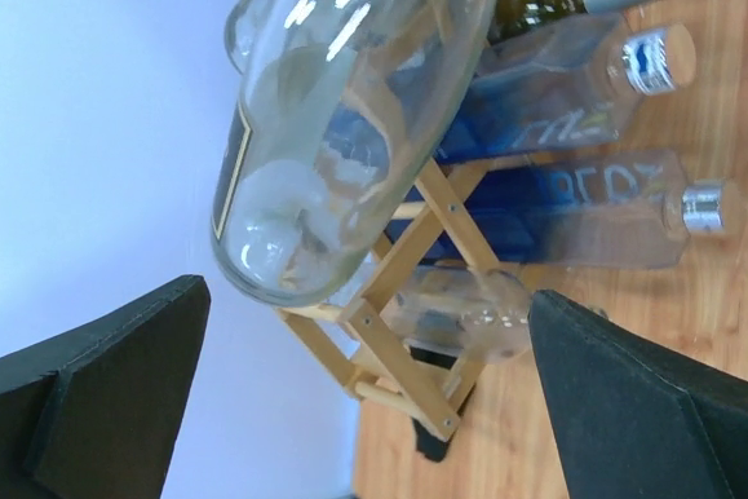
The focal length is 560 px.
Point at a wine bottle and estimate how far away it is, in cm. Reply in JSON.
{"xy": [563, 83], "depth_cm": 31.3}
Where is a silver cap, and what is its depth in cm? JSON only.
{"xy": [712, 210], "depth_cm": 31.9}
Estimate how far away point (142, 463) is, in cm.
11.0
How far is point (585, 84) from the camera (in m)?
0.304
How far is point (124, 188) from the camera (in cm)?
59.9
